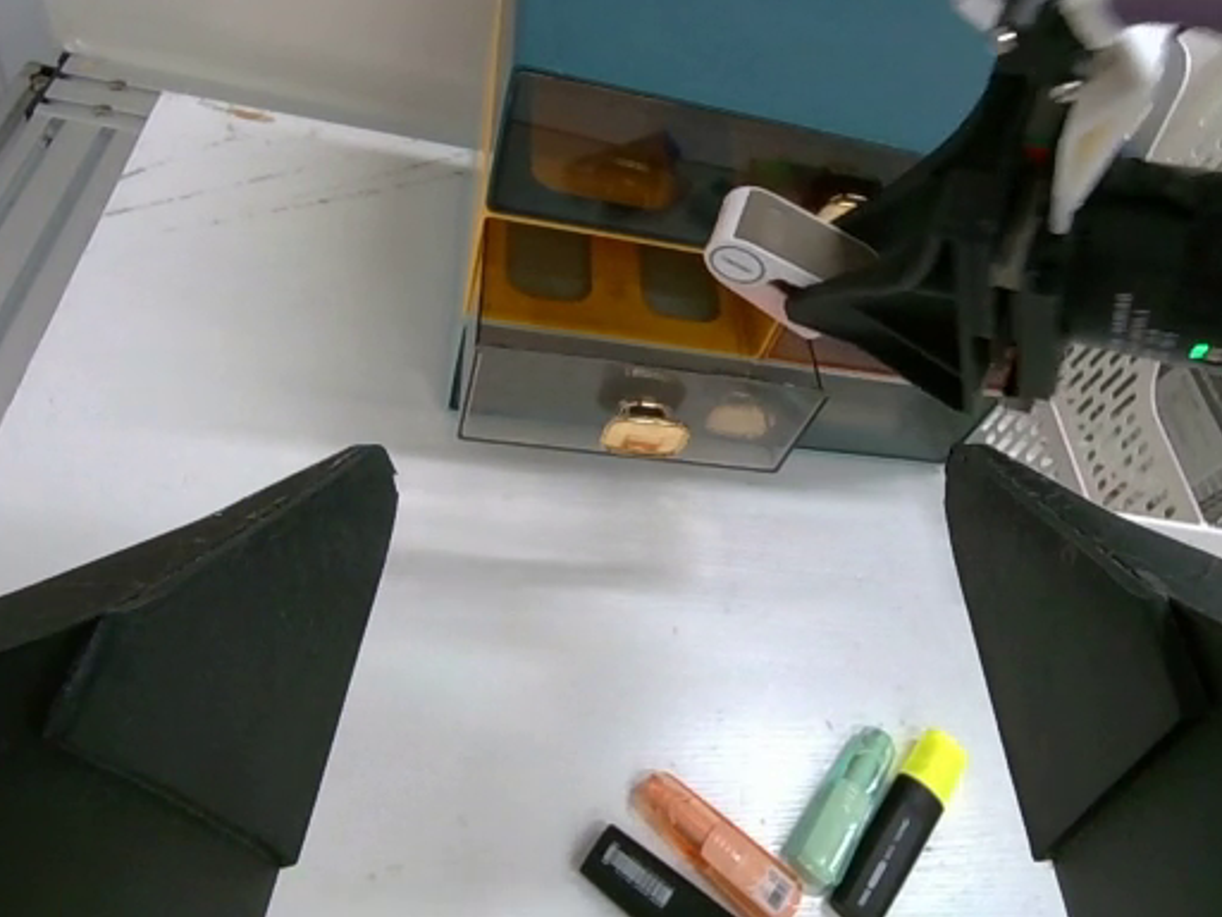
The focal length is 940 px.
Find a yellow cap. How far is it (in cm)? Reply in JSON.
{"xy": [939, 760], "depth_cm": 46.9}
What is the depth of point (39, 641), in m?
0.074
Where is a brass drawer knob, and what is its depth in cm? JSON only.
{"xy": [640, 431], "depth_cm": 40.8}
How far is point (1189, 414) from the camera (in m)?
0.623
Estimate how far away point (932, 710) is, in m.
0.505
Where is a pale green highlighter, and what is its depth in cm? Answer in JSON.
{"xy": [822, 844], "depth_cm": 42.9}
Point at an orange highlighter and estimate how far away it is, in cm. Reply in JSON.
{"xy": [757, 884], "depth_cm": 40.6}
